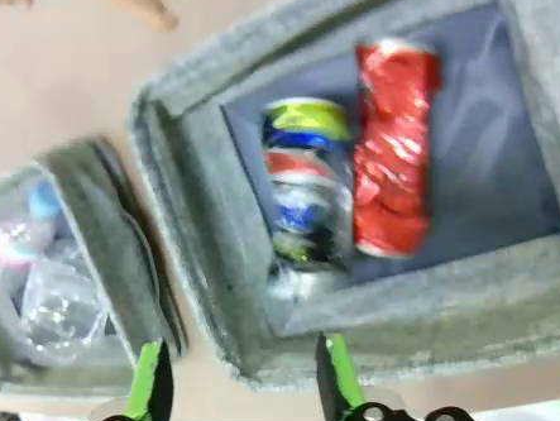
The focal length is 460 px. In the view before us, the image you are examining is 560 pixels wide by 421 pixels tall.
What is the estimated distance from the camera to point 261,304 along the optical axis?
36.2 cm

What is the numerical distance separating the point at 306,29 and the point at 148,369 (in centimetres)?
20.5

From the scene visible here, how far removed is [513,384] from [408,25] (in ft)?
0.92

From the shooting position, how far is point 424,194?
0.28 m

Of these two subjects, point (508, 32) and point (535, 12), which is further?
point (508, 32)

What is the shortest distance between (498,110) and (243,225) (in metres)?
0.20

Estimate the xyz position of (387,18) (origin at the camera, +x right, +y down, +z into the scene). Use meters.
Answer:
(0.068, -0.119, 0.268)

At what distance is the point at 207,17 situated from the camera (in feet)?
1.07

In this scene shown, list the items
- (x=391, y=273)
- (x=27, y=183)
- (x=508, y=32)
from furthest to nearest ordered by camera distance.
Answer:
(x=27, y=183)
(x=391, y=273)
(x=508, y=32)

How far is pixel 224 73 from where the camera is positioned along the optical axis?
28.7 centimetres

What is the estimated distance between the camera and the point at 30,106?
0.41 m

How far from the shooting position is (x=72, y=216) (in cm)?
32.3

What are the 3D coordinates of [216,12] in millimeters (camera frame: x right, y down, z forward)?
(-44, -148, 321)

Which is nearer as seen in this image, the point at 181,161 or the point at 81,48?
the point at 181,161

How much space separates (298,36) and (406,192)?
11.2 centimetres

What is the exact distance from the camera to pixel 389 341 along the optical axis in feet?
0.98

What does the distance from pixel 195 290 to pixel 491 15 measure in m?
0.27

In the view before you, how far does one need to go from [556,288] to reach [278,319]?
8.32 inches

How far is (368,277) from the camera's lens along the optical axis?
1.096 ft

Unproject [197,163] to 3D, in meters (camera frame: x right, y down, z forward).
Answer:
(-0.062, -0.036, 0.347)

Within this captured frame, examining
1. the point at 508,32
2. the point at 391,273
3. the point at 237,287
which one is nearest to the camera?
the point at 508,32

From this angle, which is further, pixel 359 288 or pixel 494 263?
pixel 359 288

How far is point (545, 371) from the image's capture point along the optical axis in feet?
1.03
